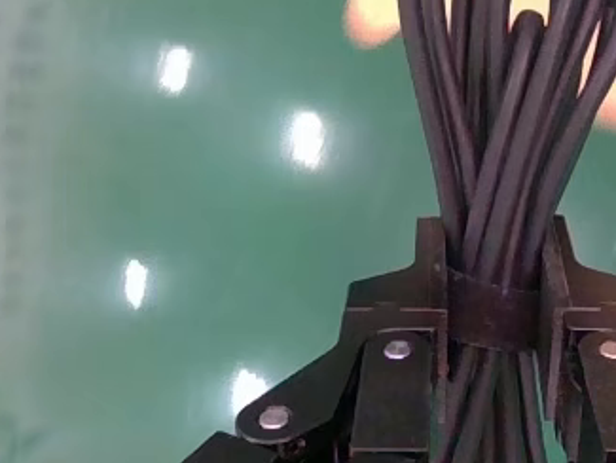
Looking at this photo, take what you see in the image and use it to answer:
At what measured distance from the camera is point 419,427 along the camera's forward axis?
10.2 cm

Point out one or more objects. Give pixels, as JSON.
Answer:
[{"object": "data cable", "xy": [508, 88]}]

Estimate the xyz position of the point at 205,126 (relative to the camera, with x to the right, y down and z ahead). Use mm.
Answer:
(-77, -82, 668)

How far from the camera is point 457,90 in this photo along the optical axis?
0.149 meters

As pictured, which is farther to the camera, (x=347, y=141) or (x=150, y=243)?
(x=150, y=243)

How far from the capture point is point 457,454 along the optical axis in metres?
0.148

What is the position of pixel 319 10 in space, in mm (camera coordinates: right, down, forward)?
(9, -143, 539)

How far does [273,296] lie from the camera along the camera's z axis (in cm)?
60.9

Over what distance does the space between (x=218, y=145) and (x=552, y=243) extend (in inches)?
20.56

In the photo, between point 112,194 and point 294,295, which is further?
point 112,194

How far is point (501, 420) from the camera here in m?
0.149

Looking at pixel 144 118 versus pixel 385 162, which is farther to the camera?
pixel 144 118

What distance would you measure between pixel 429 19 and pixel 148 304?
658 millimetres

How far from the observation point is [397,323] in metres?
0.131

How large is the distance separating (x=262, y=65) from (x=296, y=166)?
0.259ft

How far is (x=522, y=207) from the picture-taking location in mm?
144

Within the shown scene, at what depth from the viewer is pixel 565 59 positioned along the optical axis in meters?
0.139

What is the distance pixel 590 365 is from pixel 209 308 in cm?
58.8
